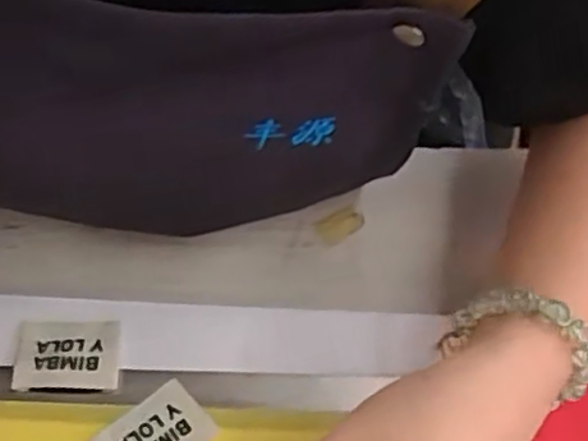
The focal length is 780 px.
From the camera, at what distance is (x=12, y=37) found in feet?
0.939

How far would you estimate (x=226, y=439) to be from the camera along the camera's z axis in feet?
1.138

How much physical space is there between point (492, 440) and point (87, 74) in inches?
7.93

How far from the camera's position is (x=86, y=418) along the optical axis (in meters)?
0.350

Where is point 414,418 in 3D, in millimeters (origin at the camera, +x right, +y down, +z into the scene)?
(41, 68, 262)

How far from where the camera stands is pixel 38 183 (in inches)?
14.87

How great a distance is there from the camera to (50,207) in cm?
40.1

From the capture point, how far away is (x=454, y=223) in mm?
435

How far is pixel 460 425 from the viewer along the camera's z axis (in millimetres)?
259

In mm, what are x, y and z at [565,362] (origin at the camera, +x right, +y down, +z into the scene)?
(100, 53, 287)

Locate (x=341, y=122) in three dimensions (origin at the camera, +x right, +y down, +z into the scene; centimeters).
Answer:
(2.0, -4.0, 33.5)

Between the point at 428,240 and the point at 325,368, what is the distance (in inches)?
4.06

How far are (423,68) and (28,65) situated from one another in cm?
14.8

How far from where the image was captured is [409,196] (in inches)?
17.75

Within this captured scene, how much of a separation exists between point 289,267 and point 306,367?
6.4cm

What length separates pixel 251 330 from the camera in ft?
1.276
